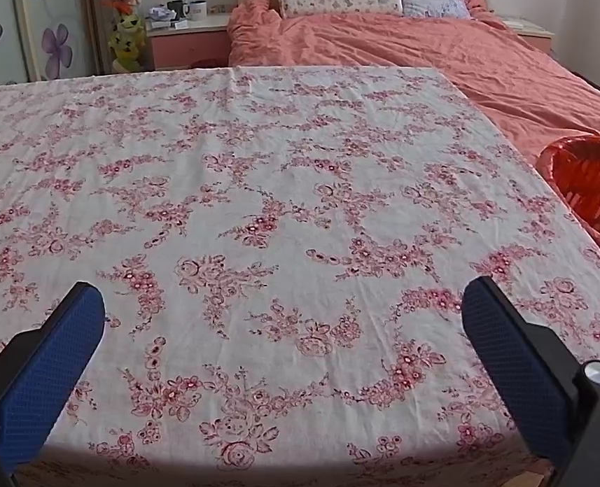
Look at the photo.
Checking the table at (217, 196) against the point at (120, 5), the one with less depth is the table at (217, 196).
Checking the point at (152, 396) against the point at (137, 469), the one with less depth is the point at (137, 469).
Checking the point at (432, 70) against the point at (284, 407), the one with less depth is the point at (284, 407).
